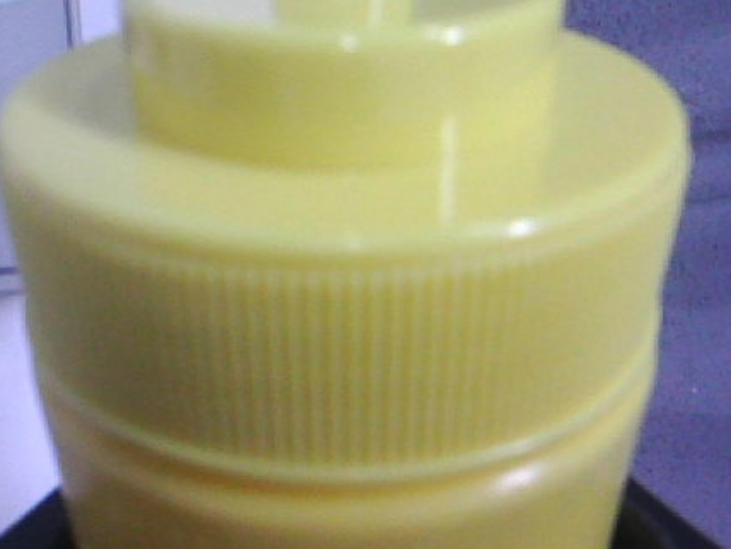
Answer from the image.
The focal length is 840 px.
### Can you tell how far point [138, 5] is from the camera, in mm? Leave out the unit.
66

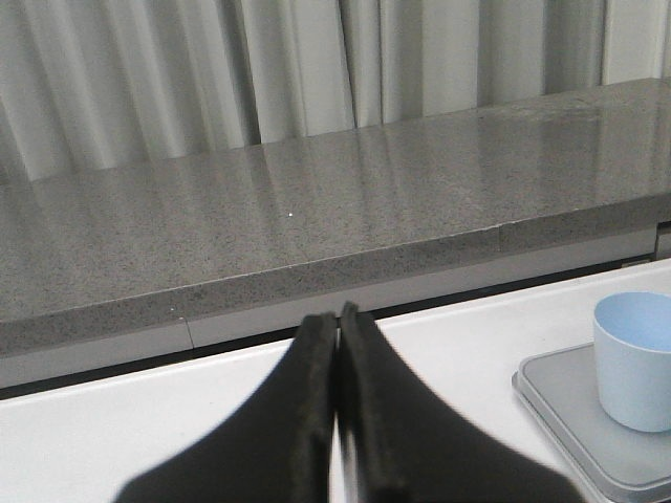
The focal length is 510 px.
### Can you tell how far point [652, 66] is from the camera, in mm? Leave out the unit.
1220

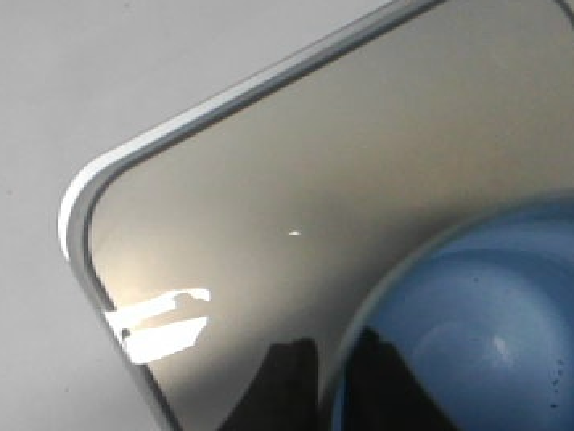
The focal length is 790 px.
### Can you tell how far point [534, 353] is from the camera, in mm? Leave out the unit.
181

